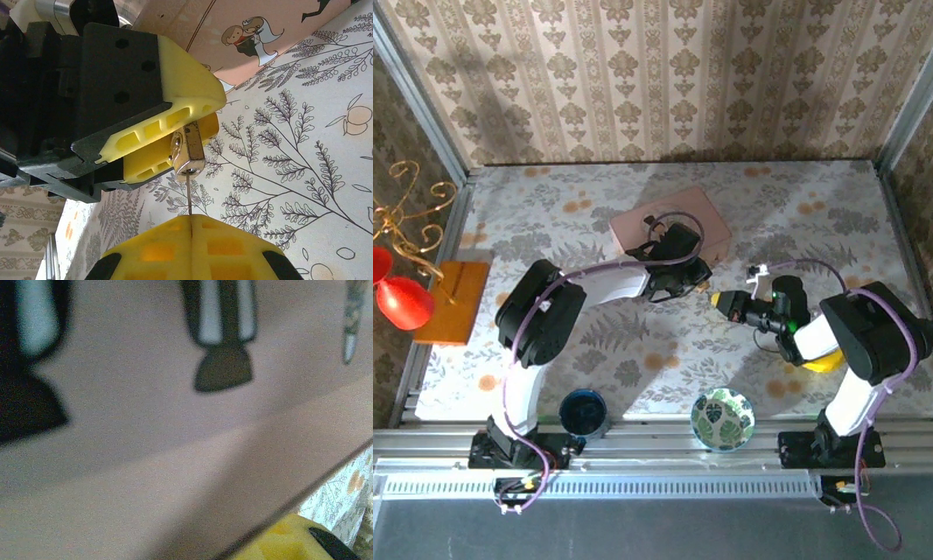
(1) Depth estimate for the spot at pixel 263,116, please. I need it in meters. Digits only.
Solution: 0.143
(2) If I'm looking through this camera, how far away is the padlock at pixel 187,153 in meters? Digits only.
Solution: 0.099
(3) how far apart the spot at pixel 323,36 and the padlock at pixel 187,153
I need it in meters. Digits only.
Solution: 0.101
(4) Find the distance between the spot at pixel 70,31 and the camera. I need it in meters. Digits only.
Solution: 0.128
